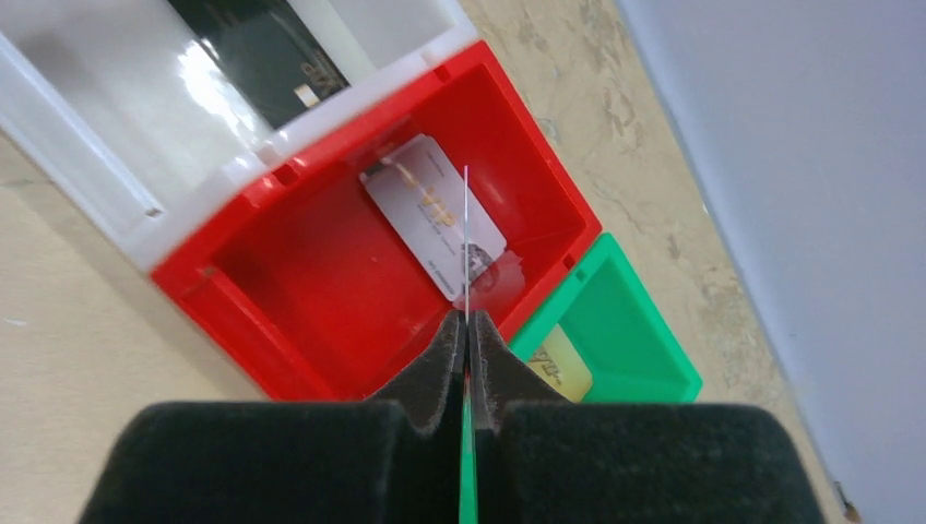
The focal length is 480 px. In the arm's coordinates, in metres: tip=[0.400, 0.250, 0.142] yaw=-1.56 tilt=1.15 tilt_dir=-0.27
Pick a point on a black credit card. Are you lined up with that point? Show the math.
Black credit card: at (261, 46)
Where the gripper would land if lowered vertically: (344, 332)
Gap right in the picture ≈ -0.053 m
Gap up in the picture ≈ 0.149 m
Picture right, in the arm's axes = (cos(yaw), sin(yaw)) = (cos(-1.56), sin(-1.56)) = (0.011, -1.000)
Picture up, in the arm's axes = (-sin(yaw), cos(yaw)) = (1.000, 0.011)
Move = gap right × picture right + gap up × picture up = -0.053 × (0.011, -1.000) + 0.149 × (1.000, 0.011) = (0.148, 0.055) m
New position = tip + move = (0.400, 0.250) + (0.148, 0.055) = (0.548, 0.305) m
Length of the move = √(0.148² + 0.055²) = 0.158 m
Lined up (within 0.02 m)? 0.158 ≥ 0.02, so no
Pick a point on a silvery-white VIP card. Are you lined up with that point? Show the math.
Silvery-white VIP card: at (416, 188)
Where the gripper would land if lowered vertically: (344, 332)
Gap right in the picture ≈ 0.037 m
Gap up in the picture ≈ 0.086 m
Picture right, in the arm's axes = (cos(yaw), sin(yaw)) = (cos(-1.56), sin(-1.56)) = (0.011, -1.000)
Picture up, in the arm's axes = (-sin(yaw), cos(yaw)) = (1.000, 0.011)
Move = gap right × picture right + gap up × picture up = 0.037 × (0.011, -1.000) + 0.086 × (1.000, 0.011) = (0.086, -0.036) m
New position = tip + move = (0.400, 0.250) + (0.086, -0.036) = (0.486, 0.214) m
Length of the move = √(0.086² + (-0.036)²) = 0.093 m
Lined up (within 0.02 m)? 0.093 ≥ 0.02, so no
